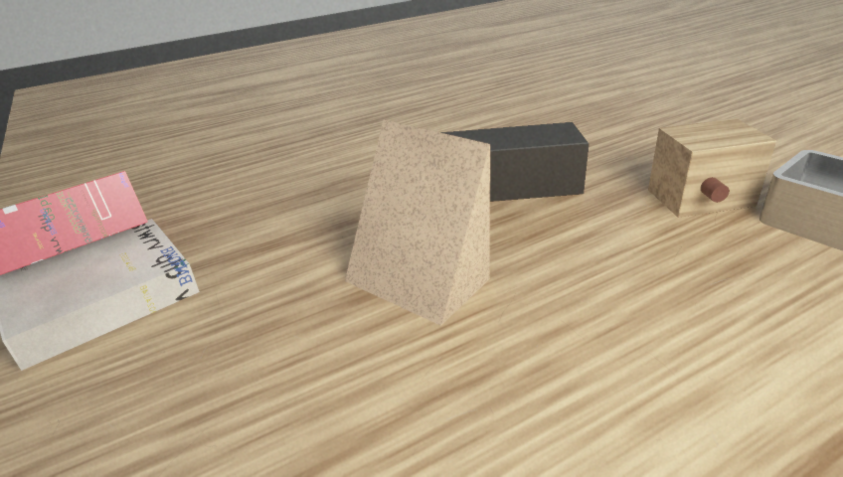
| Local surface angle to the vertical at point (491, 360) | 90° |
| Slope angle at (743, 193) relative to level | 90° |
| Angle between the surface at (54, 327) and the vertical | 0° |
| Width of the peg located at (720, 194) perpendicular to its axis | 1.4 centimeters |
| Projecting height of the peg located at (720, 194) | 1.4 centimeters |
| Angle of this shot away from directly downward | 57° |
